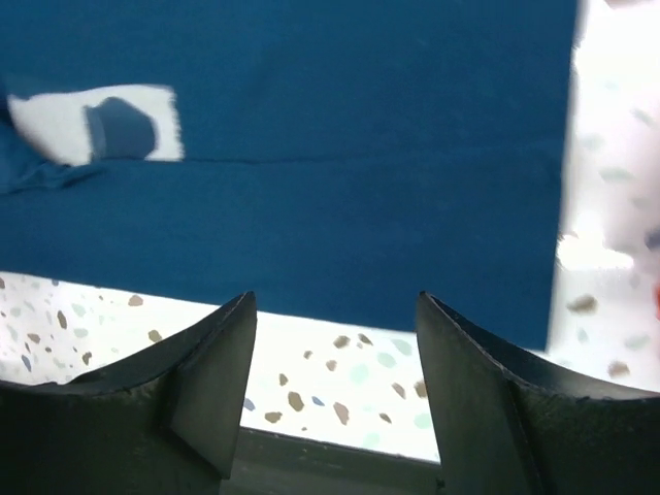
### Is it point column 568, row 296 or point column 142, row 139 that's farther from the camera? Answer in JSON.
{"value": "point column 142, row 139"}

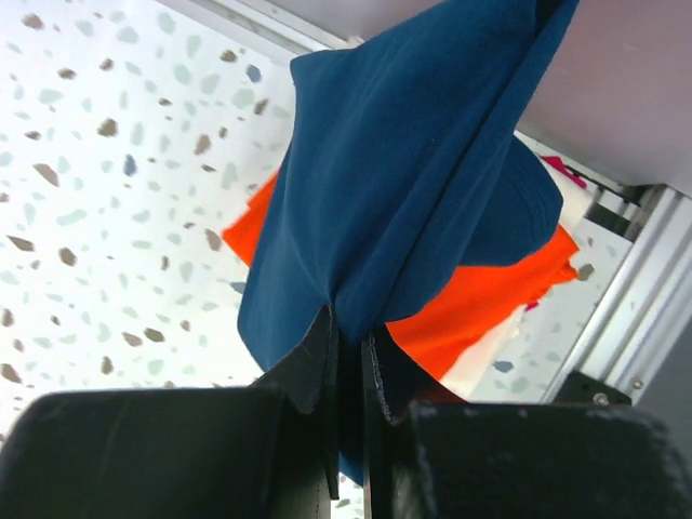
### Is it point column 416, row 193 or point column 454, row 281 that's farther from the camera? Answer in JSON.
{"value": "point column 454, row 281"}

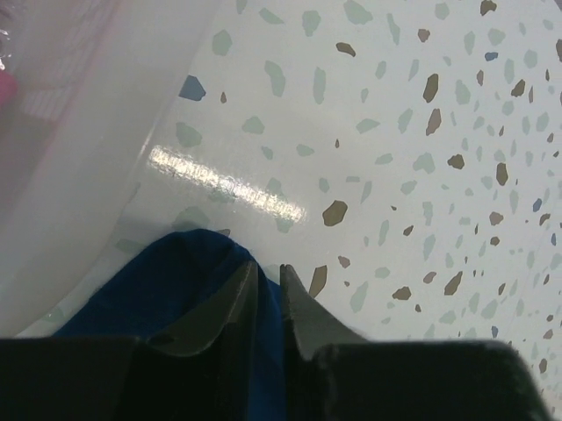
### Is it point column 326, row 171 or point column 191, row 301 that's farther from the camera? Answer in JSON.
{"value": "point column 326, row 171"}

